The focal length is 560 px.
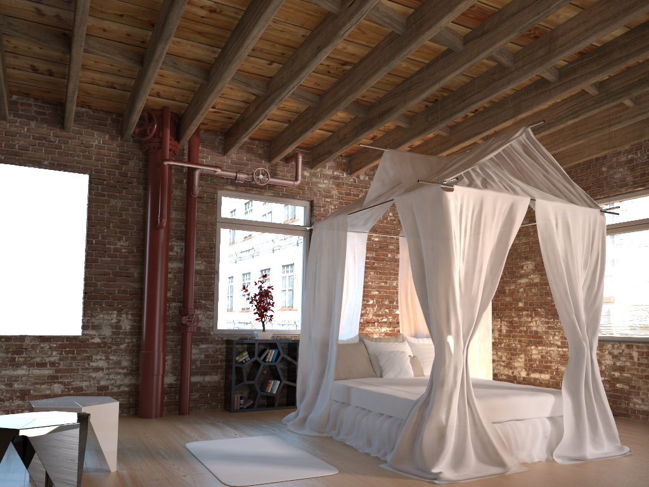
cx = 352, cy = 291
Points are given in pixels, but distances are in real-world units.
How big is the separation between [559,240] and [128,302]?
4577 mm

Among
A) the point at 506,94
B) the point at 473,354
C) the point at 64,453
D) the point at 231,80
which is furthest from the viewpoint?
the point at 473,354

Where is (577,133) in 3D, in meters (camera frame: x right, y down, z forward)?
(2.63, -1.86, 6.55)

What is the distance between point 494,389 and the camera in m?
5.01

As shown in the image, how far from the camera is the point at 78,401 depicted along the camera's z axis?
3979mm

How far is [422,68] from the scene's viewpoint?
5.29 m

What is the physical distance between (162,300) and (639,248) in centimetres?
553

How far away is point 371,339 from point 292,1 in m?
3.47

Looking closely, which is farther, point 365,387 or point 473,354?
point 473,354

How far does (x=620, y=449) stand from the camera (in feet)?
15.5

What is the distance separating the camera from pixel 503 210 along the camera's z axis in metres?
4.36

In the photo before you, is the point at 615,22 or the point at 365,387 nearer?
the point at 615,22

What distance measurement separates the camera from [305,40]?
4794mm

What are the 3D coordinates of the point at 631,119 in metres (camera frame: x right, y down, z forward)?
(2.96, -1.83, 5.95)

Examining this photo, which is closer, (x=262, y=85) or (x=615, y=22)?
(x=615, y=22)

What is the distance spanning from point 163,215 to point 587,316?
14.3 feet

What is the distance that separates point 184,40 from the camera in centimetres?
481

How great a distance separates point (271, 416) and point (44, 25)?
4.28 metres

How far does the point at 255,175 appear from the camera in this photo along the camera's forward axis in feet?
21.6

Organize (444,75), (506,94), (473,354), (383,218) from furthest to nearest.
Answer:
(383,218) → (473,354) → (506,94) → (444,75)

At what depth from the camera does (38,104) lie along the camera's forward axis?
19.4 feet

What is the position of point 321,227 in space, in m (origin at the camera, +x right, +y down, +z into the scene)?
(-0.33, -0.66, 5.79)

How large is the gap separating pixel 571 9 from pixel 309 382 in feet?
13.3
